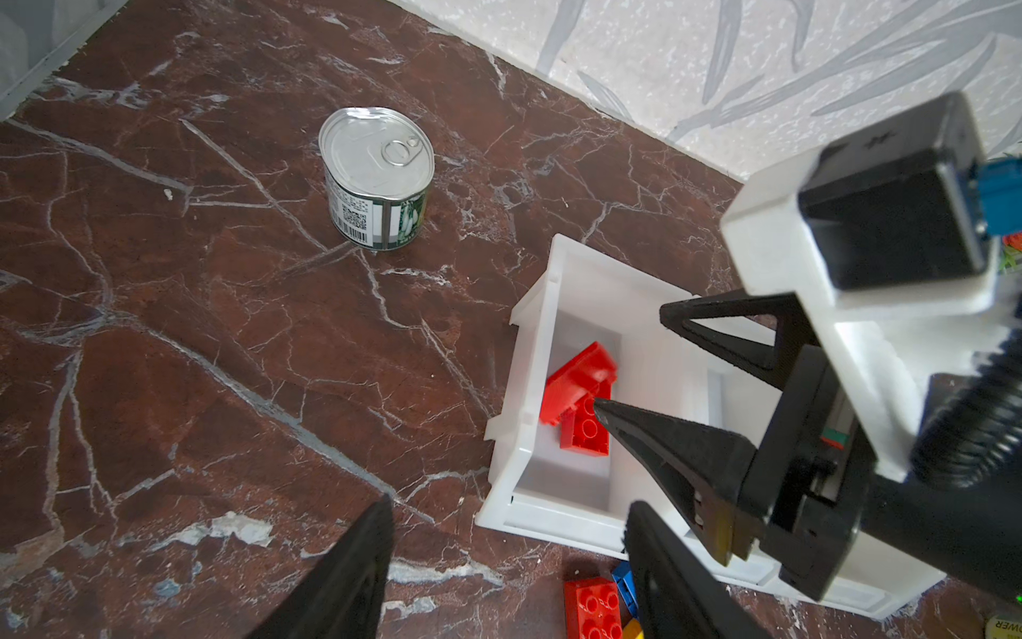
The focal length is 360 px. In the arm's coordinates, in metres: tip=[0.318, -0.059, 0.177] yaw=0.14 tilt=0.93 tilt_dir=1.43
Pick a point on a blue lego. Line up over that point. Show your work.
Blue lego: at (623, 589)
Going straight down, the gripper lands at: (417, 503)
Offset right in the image: about 0.152 m
Offset up in the image: about -0.057 m
Image right, in the arm's axes = (cos(yaw), sin(yaw)) = (cos(0.14), sin(0.14)) = (0.990, 0.140)
Image up, in the arm's axes = (-sin(yaw), cos(yaw)) = (-0.140, 0.990)
Move = offset right * image right + offset up * image up = 0.152 * (0.990, 0.140) + (-0.057) * (-0.140, 0.990) = (0.158, -0.035) m
Target = tip + move = (0.318, -0.059) + (0.158, -0.035) = (0.476, -0.094) m
Distance to move = sqrt(0.158^2 + (-0.035)^2) = 0.162 m
Lined up before the move (within 0.02 m)? 0.162 >= 0.02, so no
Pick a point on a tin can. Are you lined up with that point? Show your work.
Tin can: at (374, 147)
Going straight down, the gripper lands at: (417, 503)
Offset right in the image: about -0.057 m
Offset up in the image: about 0.212 m
Image right, in the arm's axes = (cos(yaw), sin(yaw)) = (cos(0.14), sin(0.14)) = (0.990, 0.140)
Image up, in the arm's axes = (-sin(yaw), cos(yaw)) = (-0.140, 0.990)
Move = offset right * image right + offset up * image up = -0.057 * (0.990, 0.140) + 0.212 * (-0.140, 0.990) = (-0.086, 0.202) m
Target = tip + move = (0.318, -0.059) + (-0.086, 0.202) = (0.232, 0.143) m
Distance to move = sqrt((-0.086)^2 + 0.202^2) = 0.220 m
Lined up (within 0.02 m)? 0.220 >= 0.02, so no
